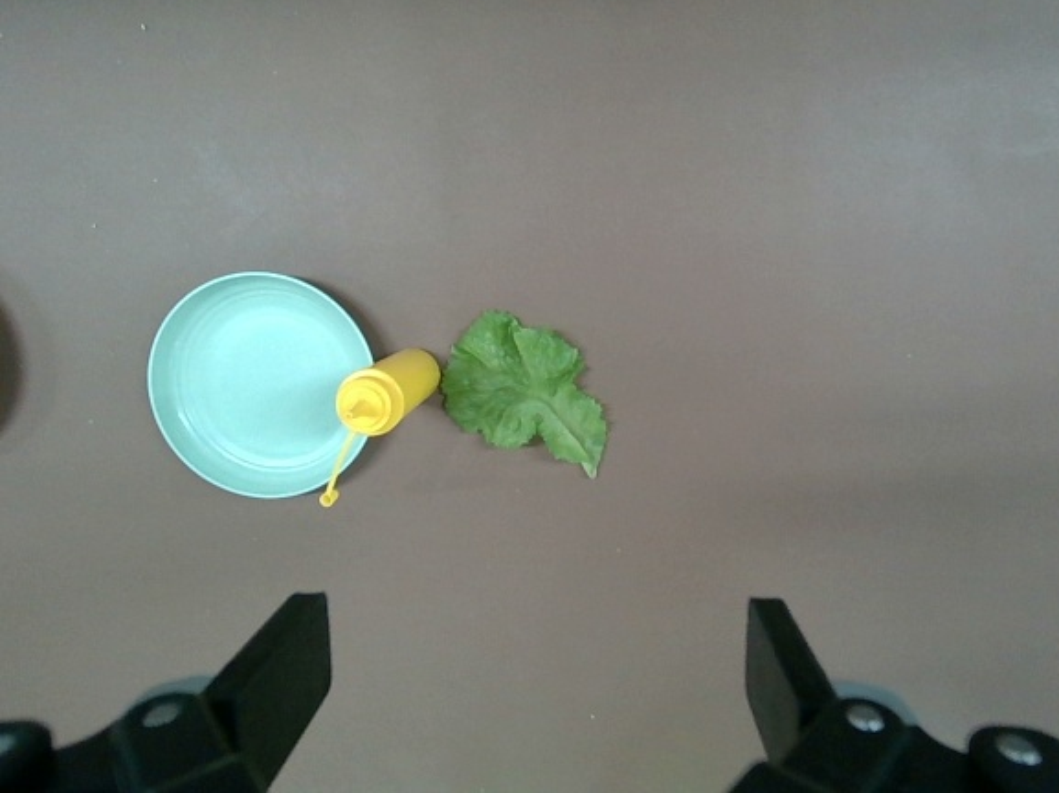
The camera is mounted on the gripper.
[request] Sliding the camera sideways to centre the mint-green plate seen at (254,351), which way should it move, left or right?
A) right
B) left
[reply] B)
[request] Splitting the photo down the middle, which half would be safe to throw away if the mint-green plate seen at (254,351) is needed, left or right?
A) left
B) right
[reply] B)
